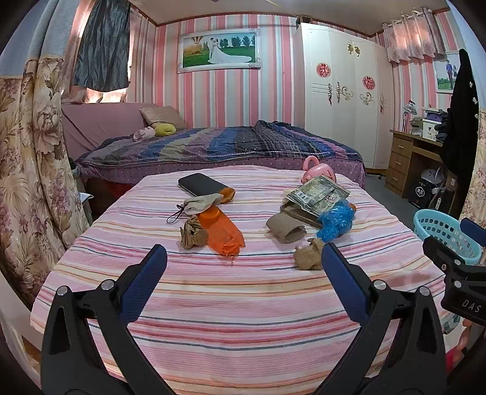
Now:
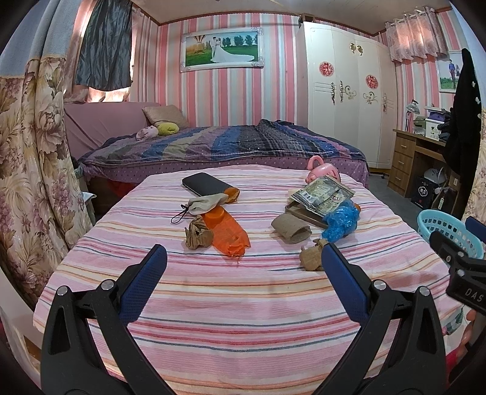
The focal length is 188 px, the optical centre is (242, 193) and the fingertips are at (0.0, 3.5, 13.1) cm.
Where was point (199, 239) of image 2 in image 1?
[194, 239]
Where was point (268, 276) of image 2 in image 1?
[263, 275]
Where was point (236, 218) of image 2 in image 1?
[231, 218]
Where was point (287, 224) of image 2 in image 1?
[282, 224]
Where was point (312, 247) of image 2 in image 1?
[306, 247]
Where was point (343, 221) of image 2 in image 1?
[338, 221]
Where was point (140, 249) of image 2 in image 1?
[135, 248]
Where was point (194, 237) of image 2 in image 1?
[189, 236]
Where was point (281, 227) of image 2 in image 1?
[275, 226]
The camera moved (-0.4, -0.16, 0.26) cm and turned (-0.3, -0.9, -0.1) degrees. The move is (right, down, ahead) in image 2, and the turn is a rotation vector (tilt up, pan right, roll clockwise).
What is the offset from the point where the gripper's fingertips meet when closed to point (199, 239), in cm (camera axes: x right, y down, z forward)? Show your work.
Same point in image 1: (194, 239)
Lens distortion: small
Corrected for the turn = (194, 239) rotated by (0.3, 0.9, 0.1) degrees = (197, 238)
Shift in x = 197 - 199 = -2 px, too small to triangulate
Depth: about 27.6 cm
Right of the camera: about -6.6 cm
Down from the camera: about 7.1 cm
From the fingertips = (right, down, depth) - fingertips = (-6.6, 7.1, 27.6) - (0.0, 3.5, 13.1) = (-6.6, 3.6, 14.5) cm
Between the fingers? no
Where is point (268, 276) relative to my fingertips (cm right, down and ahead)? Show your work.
Same point in image 1: (263, 275)
Lens distortion: small
Corrected for the turn = (263, 275) rotated by (0.3, 0.9, 0.1) degrees = (266, 274)
Shift in x = 266 - 268 = -2 px, too small to triangulate
Depth: about 21.8 cm
Right of the camera: about 3.3 cm
Down from the camera: about 10.4 cm
From the fingertips = (right, down, depth) - fingertips = (3.3, 10.4, 21.8) - (0.0, 3.5, 13.1) = (3.3, 6.9, 8.7) cm
Between the fingers? no
